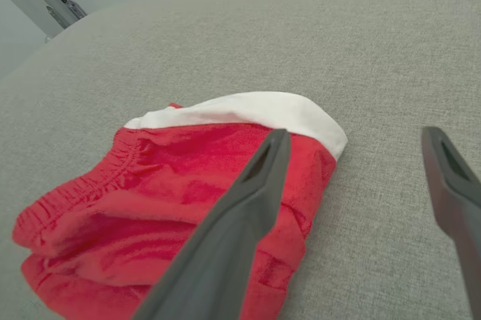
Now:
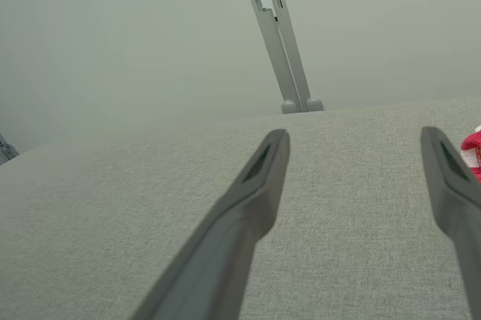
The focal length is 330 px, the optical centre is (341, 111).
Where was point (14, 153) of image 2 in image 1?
[80, 11]
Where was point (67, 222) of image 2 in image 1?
[137, 116]
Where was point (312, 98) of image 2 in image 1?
out of view
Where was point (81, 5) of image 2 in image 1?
out of view
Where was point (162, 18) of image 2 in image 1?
out of view
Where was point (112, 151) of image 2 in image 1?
[176, 26]
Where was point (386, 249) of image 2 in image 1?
out of view
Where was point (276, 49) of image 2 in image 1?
out of view
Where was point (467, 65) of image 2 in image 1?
out of view
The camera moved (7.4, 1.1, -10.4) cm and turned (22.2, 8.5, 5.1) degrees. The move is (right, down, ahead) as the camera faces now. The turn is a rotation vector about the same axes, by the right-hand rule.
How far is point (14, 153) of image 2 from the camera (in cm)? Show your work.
Same point in image 1: (80, 11)
Lens distortion: too large to triangulate
Depth ~ 106.9 cm
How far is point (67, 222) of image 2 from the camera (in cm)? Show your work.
Same point in image 1: (137, 116)
Lens distortion: too large to triangulate
Depth ~ 35.3 cm
